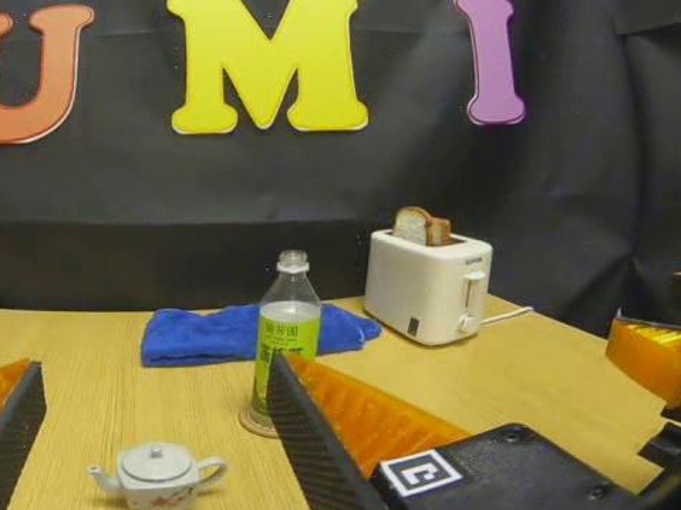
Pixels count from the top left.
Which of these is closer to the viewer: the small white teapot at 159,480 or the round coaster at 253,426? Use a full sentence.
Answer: Depth-wise, of the small white teapot at 159,480 and the round coaster at 253,426, the nearer is the small white teapot.
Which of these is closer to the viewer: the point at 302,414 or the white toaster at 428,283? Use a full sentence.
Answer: Depth-wise, of the point at 302,414 and the white toaster at 428,283, the nearer is the point at 302,414.
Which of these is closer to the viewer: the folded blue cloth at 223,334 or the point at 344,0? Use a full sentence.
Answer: Depth-wise, of the folded blue cloth at 223,334 and the point at 344,0, the nearer is the folded blue cloth at 223,334.
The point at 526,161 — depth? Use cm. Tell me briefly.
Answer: The point at 526,161 sits 86.6cm from the camera.
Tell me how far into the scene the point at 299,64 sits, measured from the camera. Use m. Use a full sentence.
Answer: The distance between the lens and the point at 299,64 is 0.708m.
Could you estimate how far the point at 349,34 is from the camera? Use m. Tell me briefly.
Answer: Measured from the camera, the point at 349,34 is 0.722m away.
